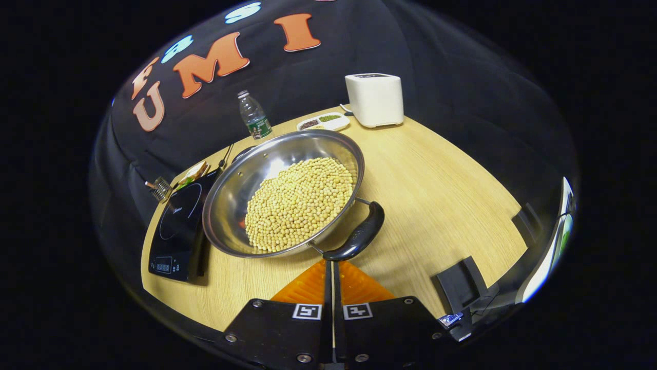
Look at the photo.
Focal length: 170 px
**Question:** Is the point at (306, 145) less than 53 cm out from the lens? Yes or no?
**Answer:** Yes

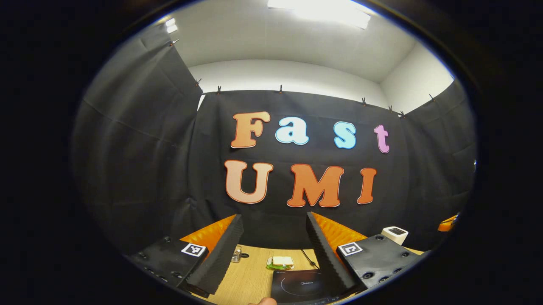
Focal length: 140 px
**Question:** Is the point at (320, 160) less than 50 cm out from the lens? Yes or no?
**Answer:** No

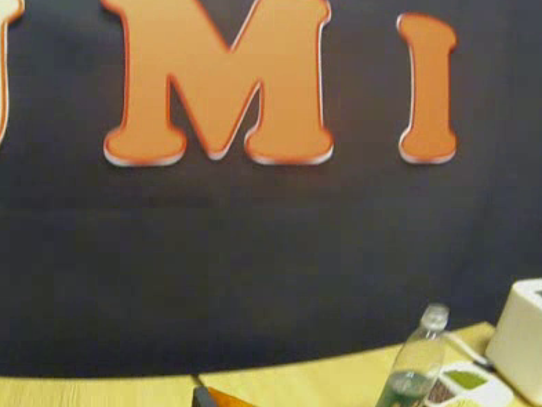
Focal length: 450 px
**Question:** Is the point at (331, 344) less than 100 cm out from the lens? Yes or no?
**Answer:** Yes

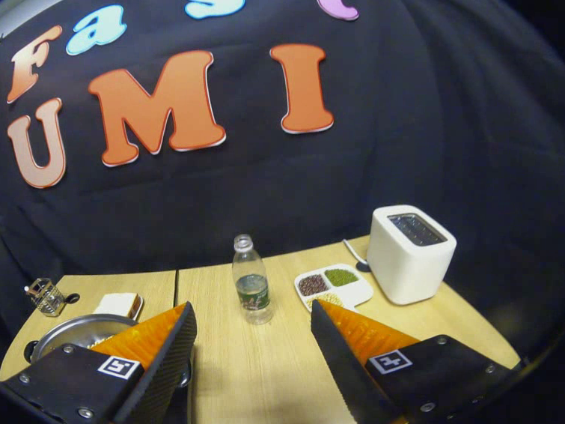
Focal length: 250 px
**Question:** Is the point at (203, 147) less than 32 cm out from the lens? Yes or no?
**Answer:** No

